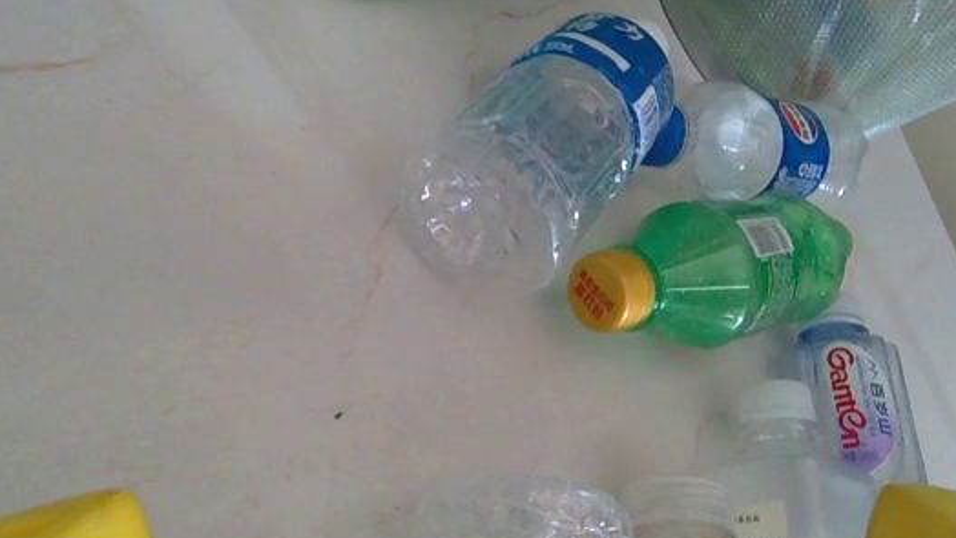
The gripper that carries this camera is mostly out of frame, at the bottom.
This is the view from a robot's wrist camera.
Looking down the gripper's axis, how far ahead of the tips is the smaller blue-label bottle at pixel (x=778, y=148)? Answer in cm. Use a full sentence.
The remaining forward travel before the fingers are even with the smaller blue-label bottle at pixel (x=778, y=148) is 26.7 centimeters.
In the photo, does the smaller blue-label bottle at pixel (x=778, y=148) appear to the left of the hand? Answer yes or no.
No.
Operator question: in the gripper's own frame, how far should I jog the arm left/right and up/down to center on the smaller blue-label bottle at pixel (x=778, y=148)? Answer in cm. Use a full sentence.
The sideways and vertical offset from the gripper's axis to the smaller blue-label bottle at pixel (x=778, y=148) is 13.4 centimeters to the right and 3.0 centimeters down.
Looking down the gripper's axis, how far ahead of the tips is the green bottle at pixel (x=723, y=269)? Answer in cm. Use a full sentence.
The forward offset of the green bottle at pixel (x=723, y=269) from the gripper's fingertips along the tool axis is 17.5 centimeters.
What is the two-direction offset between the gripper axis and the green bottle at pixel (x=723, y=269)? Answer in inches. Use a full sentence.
To line the gripper up with the green bottle at pixel (x=723, y=269) in its own frame, it should move 3.3 inches to the right and 1.9 inches down.
